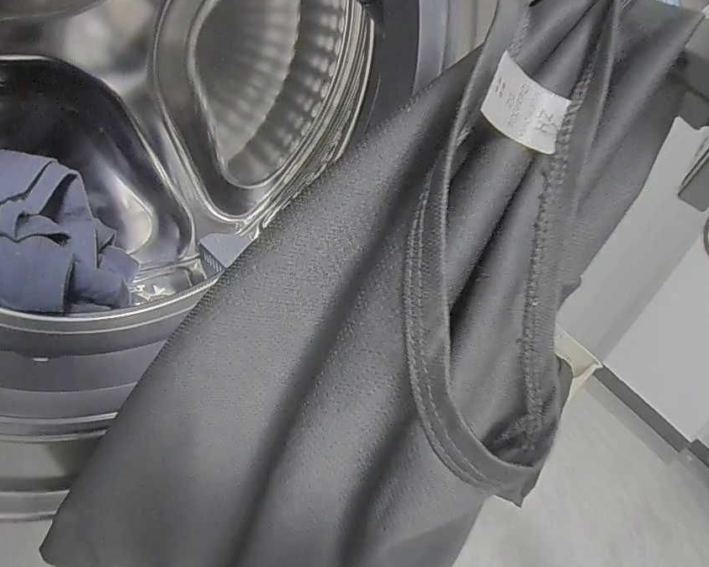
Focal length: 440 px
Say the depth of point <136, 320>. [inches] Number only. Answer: 11.6
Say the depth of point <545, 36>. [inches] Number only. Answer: 5.0
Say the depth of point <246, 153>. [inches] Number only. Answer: 20.7
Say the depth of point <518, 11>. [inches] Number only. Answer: 5.0
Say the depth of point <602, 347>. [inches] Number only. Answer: 85.9
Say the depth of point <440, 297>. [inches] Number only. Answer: 5.0
